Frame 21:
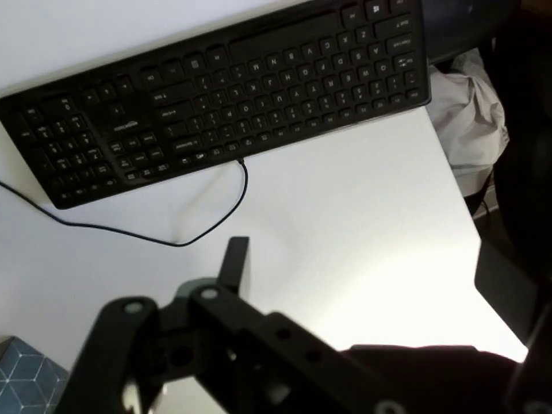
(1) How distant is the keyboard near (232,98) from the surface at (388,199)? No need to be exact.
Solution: roughly 25 cm
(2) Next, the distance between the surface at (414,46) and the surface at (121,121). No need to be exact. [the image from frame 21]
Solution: Looks like 32 cm.
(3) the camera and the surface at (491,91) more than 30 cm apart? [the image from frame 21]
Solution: yes
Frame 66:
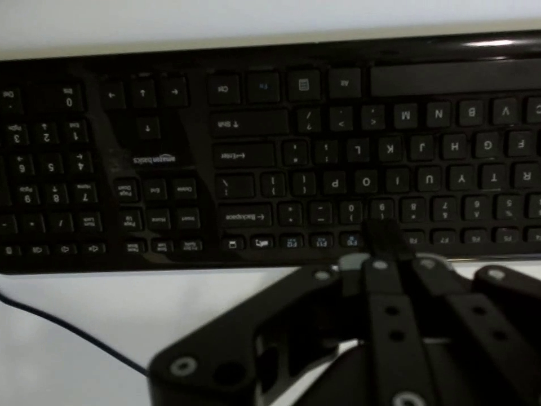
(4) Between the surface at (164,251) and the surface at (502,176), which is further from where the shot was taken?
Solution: It's the surface at (164,251).
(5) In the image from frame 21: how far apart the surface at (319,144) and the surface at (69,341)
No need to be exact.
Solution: It comes to 50 cm.
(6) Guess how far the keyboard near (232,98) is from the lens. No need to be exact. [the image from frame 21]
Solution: The keyboard near (232,98) sits about 45 cm away.
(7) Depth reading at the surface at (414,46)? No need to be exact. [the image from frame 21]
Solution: The surface at (414,46) sits about 43 cm away.
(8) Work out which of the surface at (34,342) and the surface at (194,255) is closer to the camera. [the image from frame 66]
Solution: Pretty sure it's the surface at (194,255).
